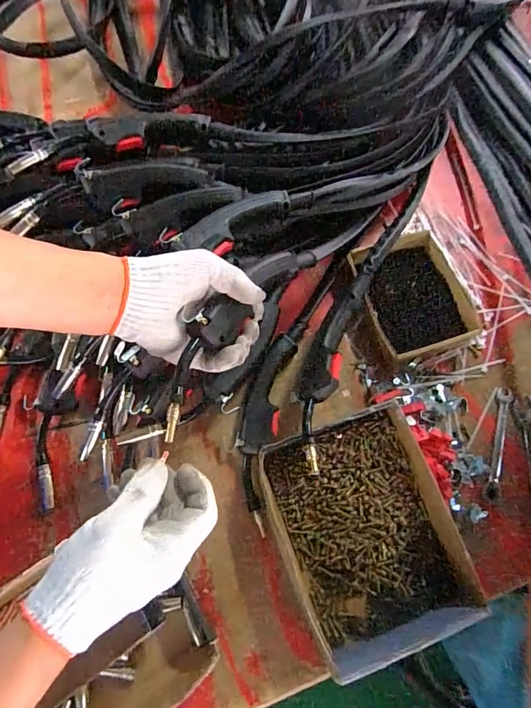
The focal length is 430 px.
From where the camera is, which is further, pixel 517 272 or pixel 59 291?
pixel 517 272

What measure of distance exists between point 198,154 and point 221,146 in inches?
1.49

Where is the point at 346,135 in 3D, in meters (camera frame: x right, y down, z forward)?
(0.123, -0.332, 0.647)

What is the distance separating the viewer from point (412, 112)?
26.27 inches

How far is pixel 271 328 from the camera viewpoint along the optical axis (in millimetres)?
594

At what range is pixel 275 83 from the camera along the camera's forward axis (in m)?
0.676

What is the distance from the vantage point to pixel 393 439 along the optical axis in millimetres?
543

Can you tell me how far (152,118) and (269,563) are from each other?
61.5 cm

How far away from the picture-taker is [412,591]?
50.9 centimetres

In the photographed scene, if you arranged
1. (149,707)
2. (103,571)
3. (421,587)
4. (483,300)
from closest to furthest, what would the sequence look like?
(103,571)
(149,707)
(421,587)
(483,300)

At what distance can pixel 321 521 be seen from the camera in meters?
0.526

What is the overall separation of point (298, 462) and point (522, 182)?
584mm

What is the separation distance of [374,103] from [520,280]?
35.7 cm

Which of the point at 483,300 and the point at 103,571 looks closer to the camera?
the point at 103,571

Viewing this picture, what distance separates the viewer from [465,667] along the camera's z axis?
1.899ft

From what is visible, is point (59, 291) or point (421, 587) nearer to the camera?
point (59, 291)

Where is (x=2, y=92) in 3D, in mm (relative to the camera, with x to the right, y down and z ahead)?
(-465, -463, 756)

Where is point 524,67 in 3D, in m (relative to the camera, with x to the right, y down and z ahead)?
(0.471, -0.521, 0.778)

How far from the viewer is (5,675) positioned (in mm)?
267

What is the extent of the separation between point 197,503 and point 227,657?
275 millimetres

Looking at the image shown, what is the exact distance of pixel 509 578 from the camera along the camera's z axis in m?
0.529

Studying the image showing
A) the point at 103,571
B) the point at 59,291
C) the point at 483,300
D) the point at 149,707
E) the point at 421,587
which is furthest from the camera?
the point at 483,300

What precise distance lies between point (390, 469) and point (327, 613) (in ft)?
0.601
